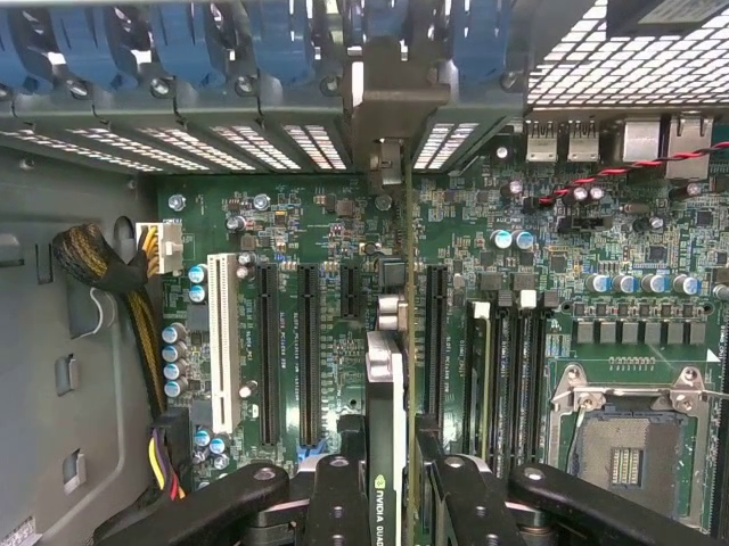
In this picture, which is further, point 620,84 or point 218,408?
point 218,408

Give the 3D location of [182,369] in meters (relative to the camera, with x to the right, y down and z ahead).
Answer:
(-0.090, 0.045, 0.223)

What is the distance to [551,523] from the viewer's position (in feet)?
0.294

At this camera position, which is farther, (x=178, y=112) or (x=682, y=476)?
(x=682, y=476)

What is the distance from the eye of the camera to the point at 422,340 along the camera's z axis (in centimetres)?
21.9

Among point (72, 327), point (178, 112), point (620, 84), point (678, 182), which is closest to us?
point (178, 112)

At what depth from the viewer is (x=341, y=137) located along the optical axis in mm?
136

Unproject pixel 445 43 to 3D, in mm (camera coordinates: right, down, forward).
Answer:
(18, -51, 97)

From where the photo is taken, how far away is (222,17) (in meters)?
0.095

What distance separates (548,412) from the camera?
22.0cm

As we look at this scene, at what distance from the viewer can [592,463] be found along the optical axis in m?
0.220

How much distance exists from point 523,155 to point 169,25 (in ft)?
0.523

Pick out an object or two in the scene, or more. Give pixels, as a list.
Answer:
- thin gpu (384, 393)

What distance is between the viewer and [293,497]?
0.098 metres

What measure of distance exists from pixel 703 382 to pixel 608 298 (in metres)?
0.063

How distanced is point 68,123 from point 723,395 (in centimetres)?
28.0

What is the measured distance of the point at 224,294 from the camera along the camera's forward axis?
21.0 cm

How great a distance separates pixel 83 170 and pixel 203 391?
11.7 cm
